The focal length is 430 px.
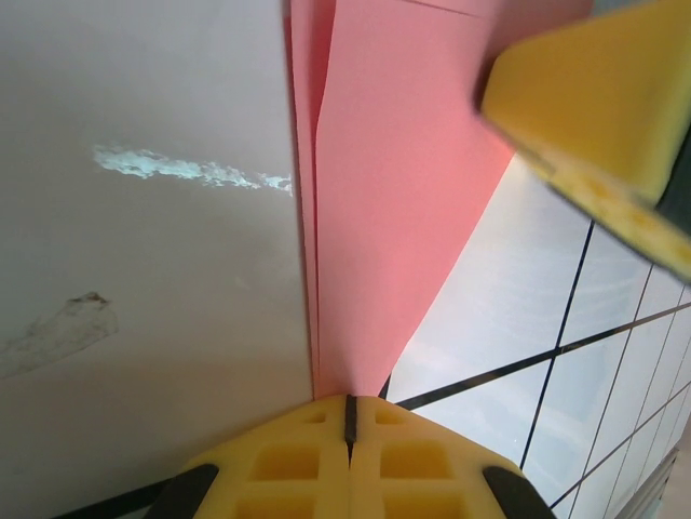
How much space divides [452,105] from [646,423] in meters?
0.38

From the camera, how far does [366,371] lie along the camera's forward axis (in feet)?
0.32

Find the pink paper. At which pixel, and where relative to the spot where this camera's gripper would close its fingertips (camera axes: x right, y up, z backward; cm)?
(394,216), offset (0.9, 4.4, 0.5)

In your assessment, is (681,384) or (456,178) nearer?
(456,178)

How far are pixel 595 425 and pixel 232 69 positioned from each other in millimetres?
271

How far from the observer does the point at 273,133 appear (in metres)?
0.07

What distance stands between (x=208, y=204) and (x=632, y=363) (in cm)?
28.4

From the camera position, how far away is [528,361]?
15.4cm

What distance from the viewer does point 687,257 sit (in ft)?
0.28

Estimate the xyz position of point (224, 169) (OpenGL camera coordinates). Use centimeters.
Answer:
(-1.8, 1.4, -6.3)

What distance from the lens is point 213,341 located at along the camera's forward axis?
2.73 inches

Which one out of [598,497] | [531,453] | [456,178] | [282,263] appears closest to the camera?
[282,263]

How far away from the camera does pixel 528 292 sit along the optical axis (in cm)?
13.9

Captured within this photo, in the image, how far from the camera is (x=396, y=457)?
72 mm

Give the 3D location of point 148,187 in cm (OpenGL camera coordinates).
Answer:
(-2.6, 1.0, -5.7)

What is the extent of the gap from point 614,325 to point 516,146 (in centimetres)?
15.6

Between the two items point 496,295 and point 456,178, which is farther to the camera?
point 496,295

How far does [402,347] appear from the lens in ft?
0.34
